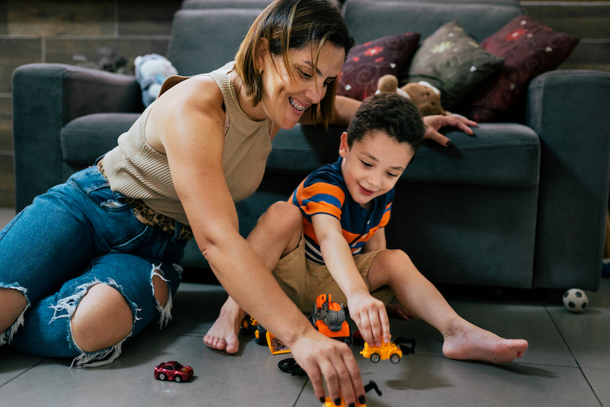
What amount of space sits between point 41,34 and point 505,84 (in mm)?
2234

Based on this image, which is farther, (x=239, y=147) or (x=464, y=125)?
(x=464, y=125)

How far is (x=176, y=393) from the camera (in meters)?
0.90

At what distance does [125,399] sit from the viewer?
875 mm

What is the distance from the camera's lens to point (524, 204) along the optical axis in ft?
4.52

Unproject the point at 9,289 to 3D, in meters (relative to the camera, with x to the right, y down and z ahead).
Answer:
(-0.53, 0.16, 0.98)

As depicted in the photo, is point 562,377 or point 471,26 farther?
point 471,26

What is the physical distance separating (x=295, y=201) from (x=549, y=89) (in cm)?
73

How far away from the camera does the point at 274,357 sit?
1062mm

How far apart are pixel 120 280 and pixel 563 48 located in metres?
1.44

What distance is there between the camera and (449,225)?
1.42 m

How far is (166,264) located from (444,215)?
717 mm

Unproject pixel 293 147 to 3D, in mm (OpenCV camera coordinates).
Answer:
(-30, -147, 1405)

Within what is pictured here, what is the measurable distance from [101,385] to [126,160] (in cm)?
45

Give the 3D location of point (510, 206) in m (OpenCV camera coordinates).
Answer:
(0.53, 0.01, 1.38)

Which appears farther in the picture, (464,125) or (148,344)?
(464,125)

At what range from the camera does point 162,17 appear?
8.48 ft

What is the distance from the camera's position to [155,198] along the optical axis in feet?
3.69

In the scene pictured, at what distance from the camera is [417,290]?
1153 mm

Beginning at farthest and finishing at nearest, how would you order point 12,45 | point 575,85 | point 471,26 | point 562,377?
1. point 12,45
2. point 471,26
3. point 575,85
4. point 562,377

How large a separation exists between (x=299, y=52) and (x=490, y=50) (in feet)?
3.67

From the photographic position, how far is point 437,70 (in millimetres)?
1715

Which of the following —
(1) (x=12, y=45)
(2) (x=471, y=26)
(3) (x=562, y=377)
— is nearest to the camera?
(3) (x=562, y=377)
